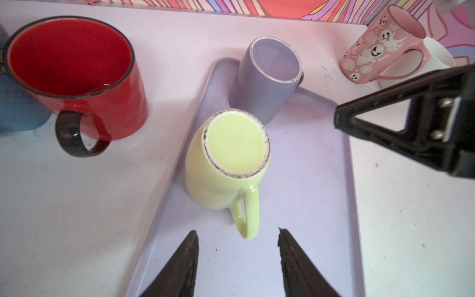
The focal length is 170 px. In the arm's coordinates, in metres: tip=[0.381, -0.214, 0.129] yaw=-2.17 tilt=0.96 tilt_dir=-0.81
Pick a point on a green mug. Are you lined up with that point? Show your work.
Green mug: at (231, 154)
Where the gripper would land, going straight down: (209, 238)
Gap right in the picture ≈ -0.002 m
Gap up in the picture ≈ 0.056 m
Picture right, in the arm's axes = (cos(yaw), sin(yaw)) = (cos(-2.17), sin(-2.17)) = (-0.564, -0.826)
Picture up, in the arm's axes = (-sin(yaw), cos(yaw)) = (0.826, -0.564)
Move = gap right × picture right + gap up × picture up = -0.002 × (-0.564, -0.826) + 0.056 × (0.826, -0.564) = (0.047, -0.030) m
New position = tip + move = (0.381, -0.214) + (0.047, -0.030) = (0.428, -0.244) m
Distance to move = √(0.047² + (-0.030)²) = 0.056 m
Lined up (within 0.02 m)? 0.056 ≥ 0.02, so no
